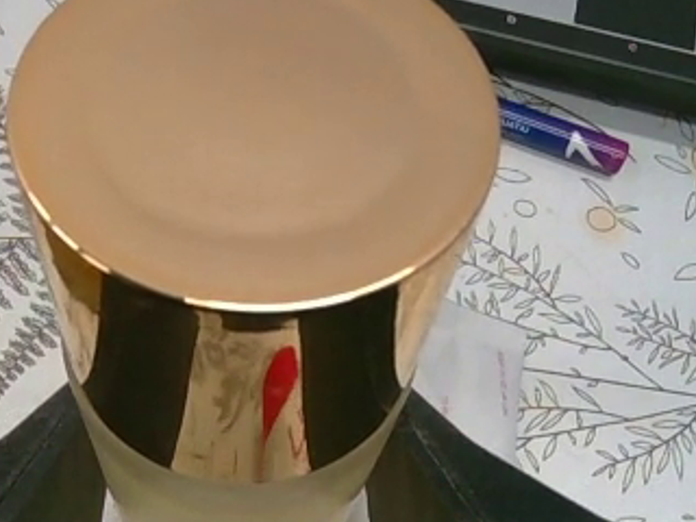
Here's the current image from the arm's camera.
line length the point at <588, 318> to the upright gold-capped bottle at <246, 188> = 19.9 cm
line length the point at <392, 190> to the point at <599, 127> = 22.1 cm
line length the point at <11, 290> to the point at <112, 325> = 18.0 cm
